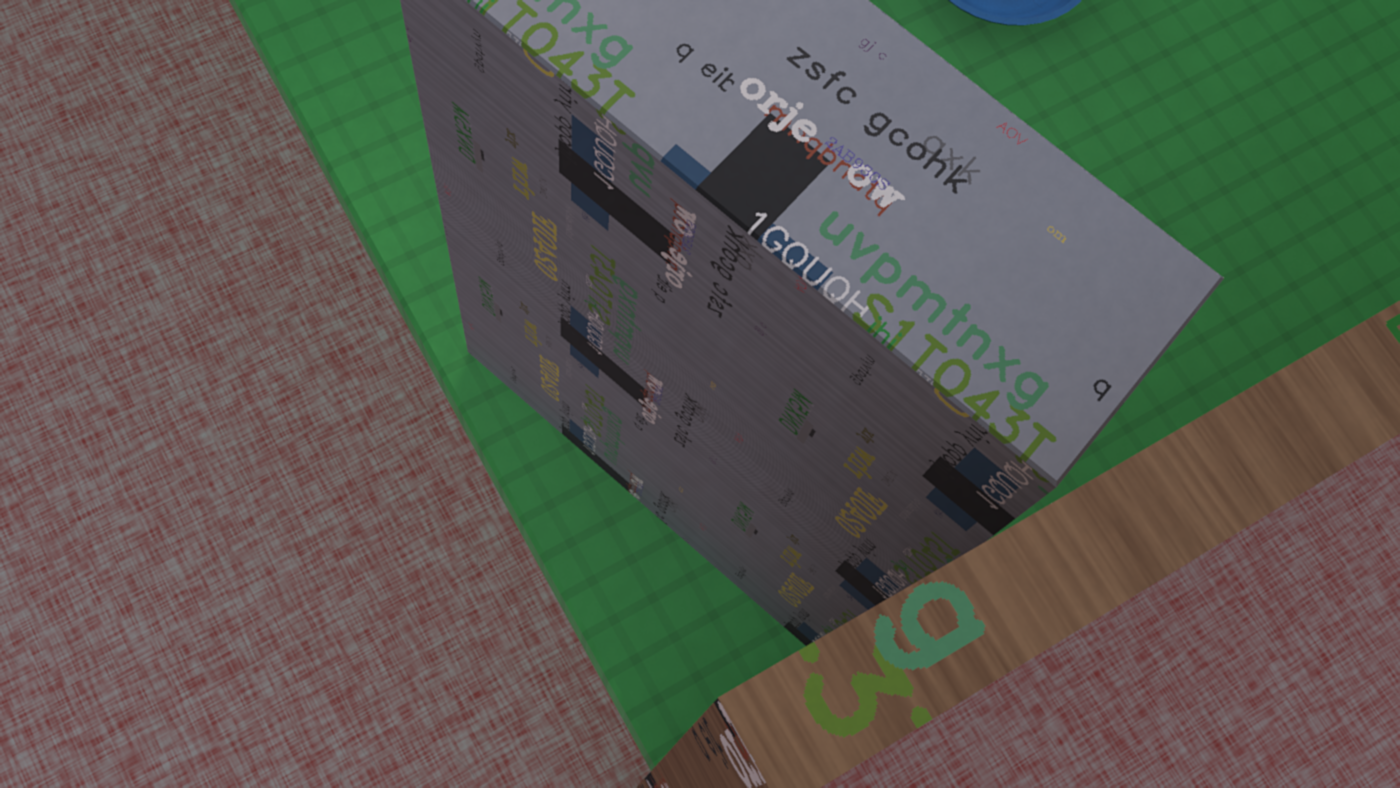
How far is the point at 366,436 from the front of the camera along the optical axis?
4.513ft

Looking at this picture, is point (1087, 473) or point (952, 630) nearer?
point (952, 630)

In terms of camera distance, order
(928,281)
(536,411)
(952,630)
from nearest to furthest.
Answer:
1. (952,630)
2. (928,281)
3. (536,411)

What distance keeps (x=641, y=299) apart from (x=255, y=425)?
3.572 feet

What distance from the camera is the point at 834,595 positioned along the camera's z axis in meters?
0.445

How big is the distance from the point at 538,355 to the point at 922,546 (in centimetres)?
17.1

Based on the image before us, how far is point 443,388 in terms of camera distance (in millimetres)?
562

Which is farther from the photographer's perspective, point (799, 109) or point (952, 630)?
point (799, 109)

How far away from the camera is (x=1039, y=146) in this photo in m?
0.299

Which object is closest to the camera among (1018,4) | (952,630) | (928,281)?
(952,630)

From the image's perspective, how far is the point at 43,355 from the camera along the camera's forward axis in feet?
4.502

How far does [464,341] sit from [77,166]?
1057 mm

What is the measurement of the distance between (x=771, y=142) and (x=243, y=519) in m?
1.149

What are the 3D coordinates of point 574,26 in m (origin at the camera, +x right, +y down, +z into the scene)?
(-0.026, -0.077, 0.298)

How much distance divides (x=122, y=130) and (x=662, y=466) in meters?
1.173

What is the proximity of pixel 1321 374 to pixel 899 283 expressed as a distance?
0.262ft

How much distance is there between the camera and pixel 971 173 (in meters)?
0.296

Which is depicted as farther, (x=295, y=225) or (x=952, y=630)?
(x=295, y=225)

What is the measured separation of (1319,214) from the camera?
600 mm

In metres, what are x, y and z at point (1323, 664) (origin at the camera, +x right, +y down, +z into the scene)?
(0.606, 0.263, 1.389)

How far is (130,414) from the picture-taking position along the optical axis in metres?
1.362

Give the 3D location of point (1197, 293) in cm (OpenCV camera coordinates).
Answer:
(10.2, -2.1, 29.2)

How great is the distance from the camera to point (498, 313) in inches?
18.58
